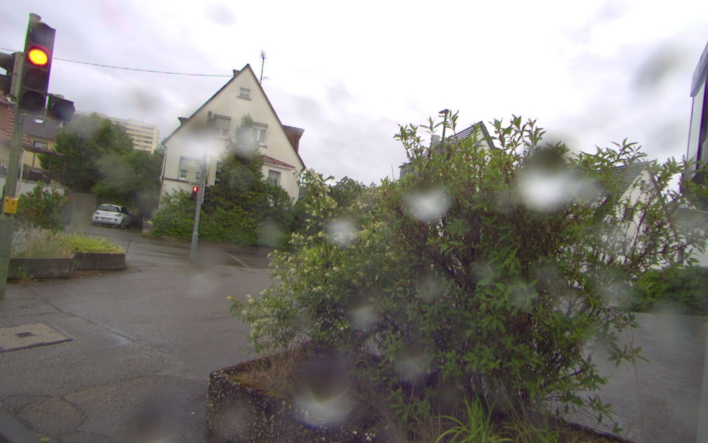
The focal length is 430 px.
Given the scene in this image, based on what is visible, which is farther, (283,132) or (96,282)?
(283,132)

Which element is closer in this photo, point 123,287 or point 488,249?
point 488,249

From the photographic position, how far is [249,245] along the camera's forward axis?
25.0 meters

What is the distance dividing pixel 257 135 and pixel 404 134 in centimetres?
2714

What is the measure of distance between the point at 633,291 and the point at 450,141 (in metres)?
1.23

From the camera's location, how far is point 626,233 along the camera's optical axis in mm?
2329

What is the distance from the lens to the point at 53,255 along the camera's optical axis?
24.2ft

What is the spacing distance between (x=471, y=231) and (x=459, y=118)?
64 centimetres

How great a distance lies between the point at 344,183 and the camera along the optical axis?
1629 inches

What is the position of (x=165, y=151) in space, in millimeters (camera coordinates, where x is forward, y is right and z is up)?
(26819, -11328, 4014)

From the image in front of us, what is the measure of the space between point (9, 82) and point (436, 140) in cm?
593

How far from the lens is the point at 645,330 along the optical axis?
1875 millimetres

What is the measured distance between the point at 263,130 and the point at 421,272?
27337 mm

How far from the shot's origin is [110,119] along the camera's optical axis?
131ft

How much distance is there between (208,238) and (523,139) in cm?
2419

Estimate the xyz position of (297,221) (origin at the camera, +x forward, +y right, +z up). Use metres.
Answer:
(27.16, -3.50, 0.02)

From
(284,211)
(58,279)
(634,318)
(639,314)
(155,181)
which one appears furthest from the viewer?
(155,181)

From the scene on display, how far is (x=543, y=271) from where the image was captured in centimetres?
205

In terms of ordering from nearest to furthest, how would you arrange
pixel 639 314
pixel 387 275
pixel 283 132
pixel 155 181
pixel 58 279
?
pixel 639 314 < pixel 387 275 < pixel 58 279 < pixel 283 132 < pixel 155 181

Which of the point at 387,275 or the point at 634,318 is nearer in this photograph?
the point at 634,318

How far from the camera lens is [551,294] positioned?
2147 millimetres

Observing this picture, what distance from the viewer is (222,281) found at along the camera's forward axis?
30.2ft

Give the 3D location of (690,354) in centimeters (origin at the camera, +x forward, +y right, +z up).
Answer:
(625, 518, -197)
